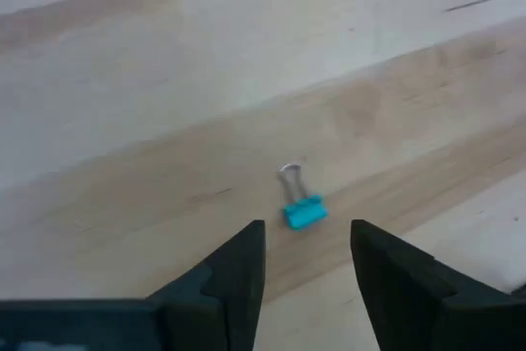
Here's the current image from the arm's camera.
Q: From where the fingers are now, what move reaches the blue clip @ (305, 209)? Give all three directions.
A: Left: 0 millimeters; up: 1 millimeter; forward: 17 millimeters
